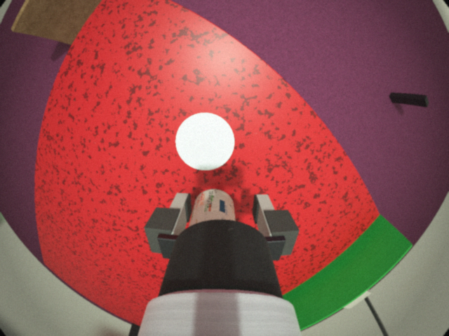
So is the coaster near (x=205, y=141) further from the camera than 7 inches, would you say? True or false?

True

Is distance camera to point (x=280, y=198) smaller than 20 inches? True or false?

True

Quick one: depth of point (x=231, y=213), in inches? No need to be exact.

9 inches

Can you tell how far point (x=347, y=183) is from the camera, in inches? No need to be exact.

11 inches

